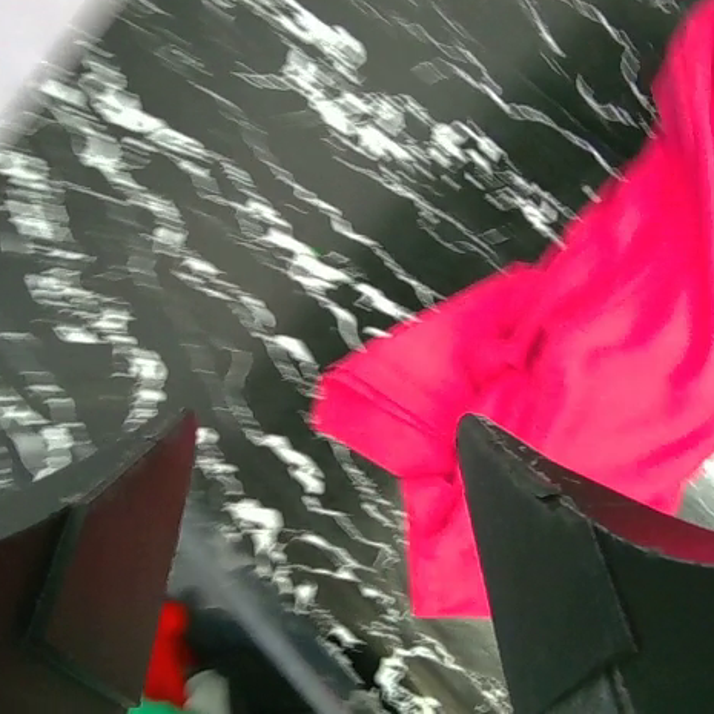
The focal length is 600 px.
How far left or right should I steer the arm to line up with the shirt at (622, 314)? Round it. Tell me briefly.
Just about 6 inches right.
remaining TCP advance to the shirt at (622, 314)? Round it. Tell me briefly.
That'd be 6 inches.
